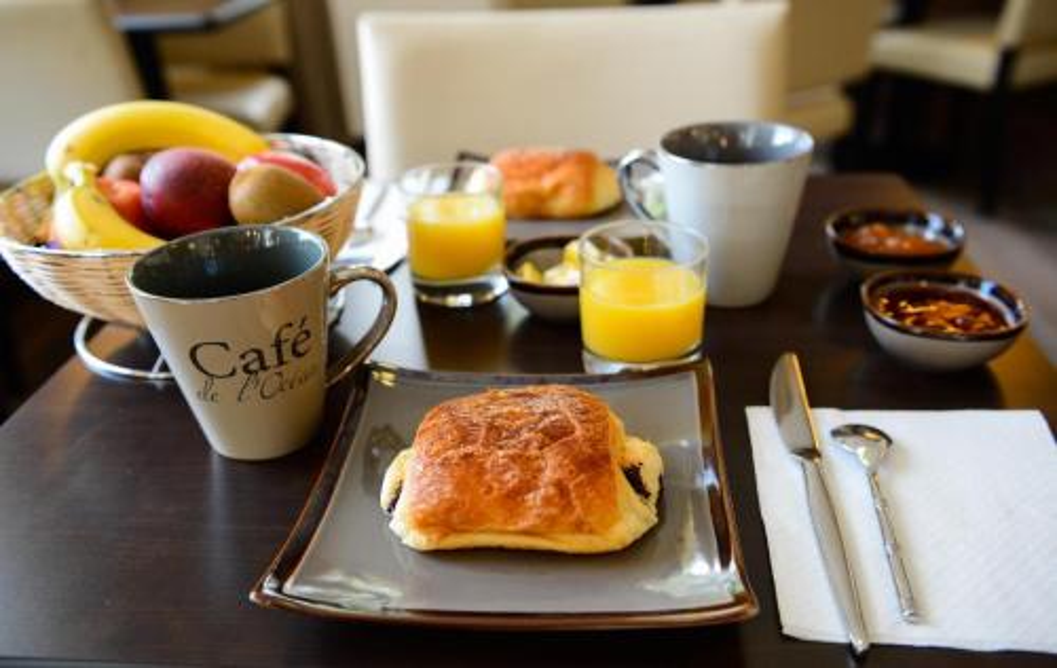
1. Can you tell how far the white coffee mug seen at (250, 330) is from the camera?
~53.2cm
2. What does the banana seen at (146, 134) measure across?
~3.0cm
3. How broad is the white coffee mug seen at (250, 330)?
~10.2cm
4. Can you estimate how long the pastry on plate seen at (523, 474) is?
~11.5cm
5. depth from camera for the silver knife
~52.9cm
